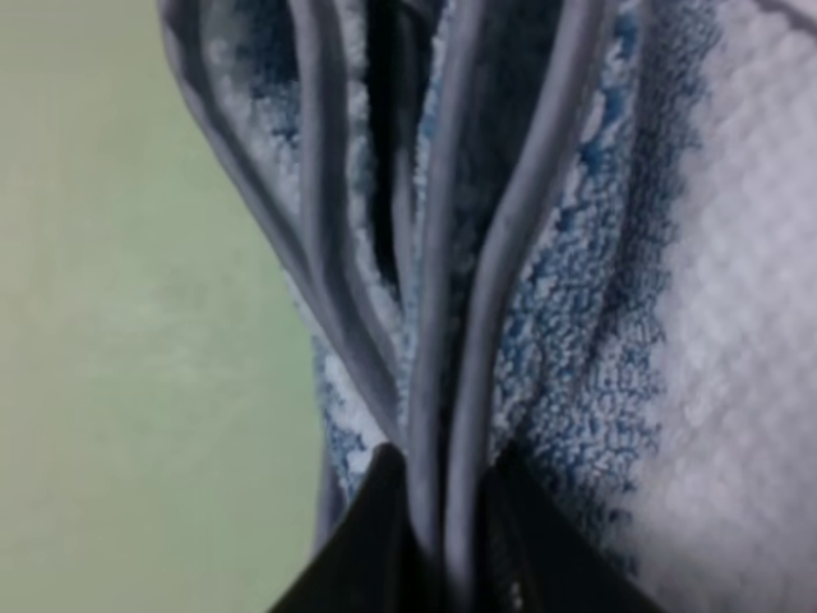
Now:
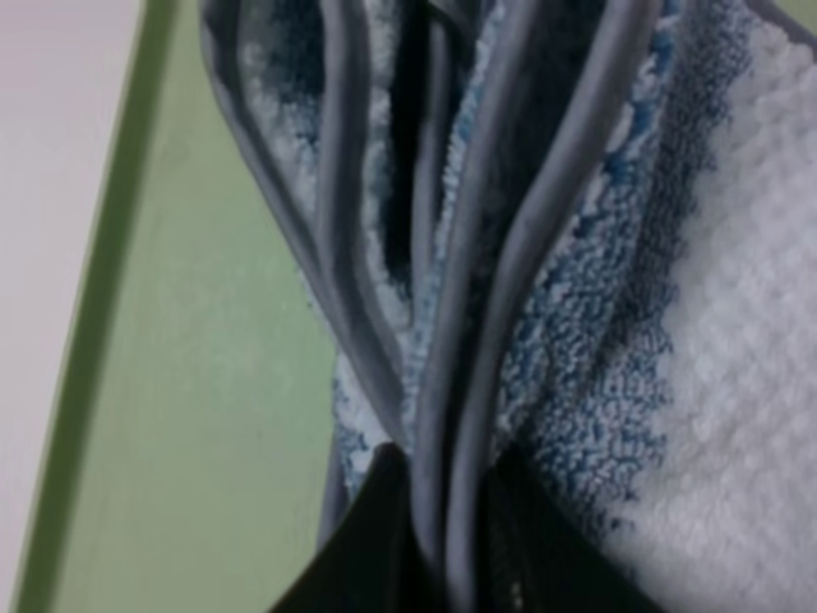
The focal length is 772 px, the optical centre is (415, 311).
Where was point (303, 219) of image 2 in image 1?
moved
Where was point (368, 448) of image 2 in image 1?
moved
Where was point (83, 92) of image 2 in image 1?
out of view
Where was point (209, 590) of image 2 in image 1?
out of view
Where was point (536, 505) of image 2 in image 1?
on the gripper
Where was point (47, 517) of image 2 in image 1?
out of view
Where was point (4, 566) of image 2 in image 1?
out of view
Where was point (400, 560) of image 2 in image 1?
on the gripper
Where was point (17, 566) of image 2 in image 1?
out of view
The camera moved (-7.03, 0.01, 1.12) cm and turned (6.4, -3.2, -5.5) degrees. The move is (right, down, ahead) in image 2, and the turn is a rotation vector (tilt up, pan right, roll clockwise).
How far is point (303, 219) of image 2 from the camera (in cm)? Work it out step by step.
Same point in image 1: it moved, so can't triangulate
Estimated depth: about 11.6 cm
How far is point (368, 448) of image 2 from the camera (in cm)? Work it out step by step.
Same point in image 1: it moved, so can't triangulate
Estimated depth: about 11.2 cm
